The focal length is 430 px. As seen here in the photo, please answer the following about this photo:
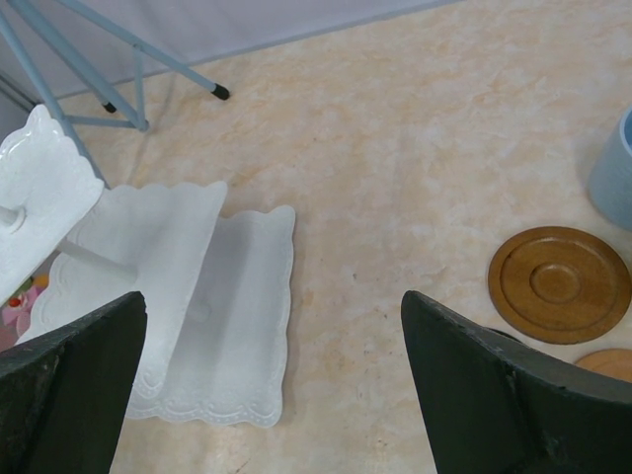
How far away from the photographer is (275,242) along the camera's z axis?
50.7 cm

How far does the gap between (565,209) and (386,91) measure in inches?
10.35

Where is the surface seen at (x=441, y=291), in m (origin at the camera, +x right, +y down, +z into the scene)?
(0.124, 0.054, 0.433)

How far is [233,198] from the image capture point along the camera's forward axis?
575 mm

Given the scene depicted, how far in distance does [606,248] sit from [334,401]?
285mm

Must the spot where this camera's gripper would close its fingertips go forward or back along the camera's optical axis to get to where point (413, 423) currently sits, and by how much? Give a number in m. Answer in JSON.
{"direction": "forward", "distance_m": 0.241}

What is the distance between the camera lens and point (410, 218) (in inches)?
18.87

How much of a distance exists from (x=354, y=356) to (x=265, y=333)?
0.101m

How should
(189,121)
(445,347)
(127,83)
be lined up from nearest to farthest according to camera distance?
(445,347) < (189,121) < (127,83)

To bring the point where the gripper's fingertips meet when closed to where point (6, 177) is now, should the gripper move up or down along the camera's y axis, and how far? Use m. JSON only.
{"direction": "up", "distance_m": 0.069}

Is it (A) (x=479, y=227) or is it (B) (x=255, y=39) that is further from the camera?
(B) (x=255, y=39)

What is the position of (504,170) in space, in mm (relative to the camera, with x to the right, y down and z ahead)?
(199, -71, 469)

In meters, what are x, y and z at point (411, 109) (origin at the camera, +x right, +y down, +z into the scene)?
(0.118, -0.160, 0.544)

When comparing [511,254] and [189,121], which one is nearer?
[511,254]

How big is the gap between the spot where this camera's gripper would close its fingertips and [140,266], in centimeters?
29.2

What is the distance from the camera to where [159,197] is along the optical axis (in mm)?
416

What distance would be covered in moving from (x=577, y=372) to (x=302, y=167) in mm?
494

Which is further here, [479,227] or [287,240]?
[287,240]

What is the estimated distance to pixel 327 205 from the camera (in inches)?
20.49

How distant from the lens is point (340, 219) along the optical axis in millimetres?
507

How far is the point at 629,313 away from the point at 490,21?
0.395 meters

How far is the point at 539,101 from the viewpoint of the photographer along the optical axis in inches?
19.33

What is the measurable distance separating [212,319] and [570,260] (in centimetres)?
37.3

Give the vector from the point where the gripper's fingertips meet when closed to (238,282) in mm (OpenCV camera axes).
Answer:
(-78, 33, 357)

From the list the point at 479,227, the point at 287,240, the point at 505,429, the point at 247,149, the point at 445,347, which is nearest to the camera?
the point at 505,429

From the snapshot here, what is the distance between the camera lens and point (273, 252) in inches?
19.79

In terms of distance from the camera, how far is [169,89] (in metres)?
0.733
